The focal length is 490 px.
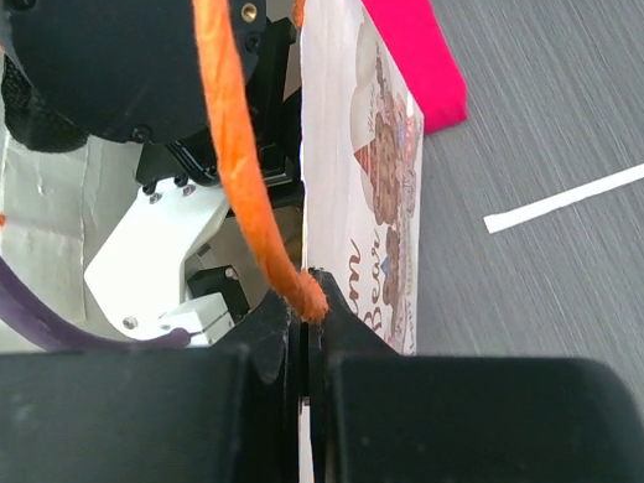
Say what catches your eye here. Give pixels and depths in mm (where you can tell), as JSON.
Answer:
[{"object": "bag", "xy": [359, 175], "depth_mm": 194}, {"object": "orange handle", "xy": [230, 113]}]

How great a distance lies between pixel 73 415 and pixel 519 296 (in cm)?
43.8

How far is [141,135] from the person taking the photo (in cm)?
11.5

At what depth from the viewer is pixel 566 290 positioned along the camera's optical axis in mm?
428

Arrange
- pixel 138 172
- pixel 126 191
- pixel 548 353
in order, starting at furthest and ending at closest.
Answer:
pixel 548 353
pixel 126 191
pixel 138 172

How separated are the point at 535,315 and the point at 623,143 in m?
0.19

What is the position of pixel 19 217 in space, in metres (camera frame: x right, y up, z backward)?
(-0.138, 0.011, -0.217)

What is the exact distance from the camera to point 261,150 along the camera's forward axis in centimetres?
20.3

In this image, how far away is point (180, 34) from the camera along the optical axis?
4.15 inches

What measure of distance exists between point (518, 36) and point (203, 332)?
0.46 metres

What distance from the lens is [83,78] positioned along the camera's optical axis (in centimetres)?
10.2

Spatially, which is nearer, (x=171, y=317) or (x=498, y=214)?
(x=171, y=317)

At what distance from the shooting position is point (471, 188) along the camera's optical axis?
0.45 metres

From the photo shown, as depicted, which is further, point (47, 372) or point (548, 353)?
point (548, 353)

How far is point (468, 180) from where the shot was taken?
1.469 ft

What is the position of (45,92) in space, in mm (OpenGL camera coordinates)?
(-59, 32, -100)

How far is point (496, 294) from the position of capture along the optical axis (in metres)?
0.43

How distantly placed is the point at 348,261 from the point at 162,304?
0.07m
